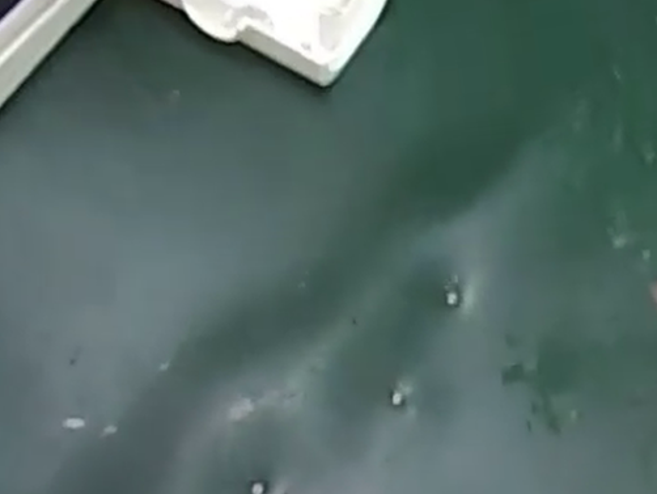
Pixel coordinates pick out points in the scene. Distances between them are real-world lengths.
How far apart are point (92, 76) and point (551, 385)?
0.753ft

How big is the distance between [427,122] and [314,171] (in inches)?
2.15

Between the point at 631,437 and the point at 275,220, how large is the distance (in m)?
0.153

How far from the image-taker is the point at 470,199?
409 millimetres

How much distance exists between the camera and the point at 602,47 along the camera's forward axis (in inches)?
17.33

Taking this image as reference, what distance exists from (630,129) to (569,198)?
4.3cm

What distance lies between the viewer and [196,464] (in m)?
0.363

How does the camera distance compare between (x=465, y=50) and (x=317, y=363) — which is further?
(x=465, y=50)

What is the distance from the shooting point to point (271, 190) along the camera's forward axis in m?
0.409

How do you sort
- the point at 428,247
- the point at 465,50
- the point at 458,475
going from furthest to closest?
the point at 465,50
the point at 428,247
the point at 458,475

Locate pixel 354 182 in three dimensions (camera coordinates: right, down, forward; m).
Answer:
(0.010, -0.026, 0.413)

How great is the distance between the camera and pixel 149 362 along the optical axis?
0.378 m

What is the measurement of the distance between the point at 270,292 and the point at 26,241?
101 millimetres

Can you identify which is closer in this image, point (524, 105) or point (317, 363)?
point (317, 363)

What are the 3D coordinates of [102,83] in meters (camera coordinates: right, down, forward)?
(-0.099, -0.071, 0.434)

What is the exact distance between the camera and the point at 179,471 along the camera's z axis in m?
0.362

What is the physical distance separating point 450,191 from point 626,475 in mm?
124

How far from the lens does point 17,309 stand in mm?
385

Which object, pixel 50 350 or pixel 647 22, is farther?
pixel 647 22

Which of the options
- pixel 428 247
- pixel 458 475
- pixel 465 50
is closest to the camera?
pixel 458 475

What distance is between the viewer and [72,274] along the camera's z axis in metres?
0.392

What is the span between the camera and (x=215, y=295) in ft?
1.280

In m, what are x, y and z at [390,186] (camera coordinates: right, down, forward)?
(0.025, -0.025, 0.414)
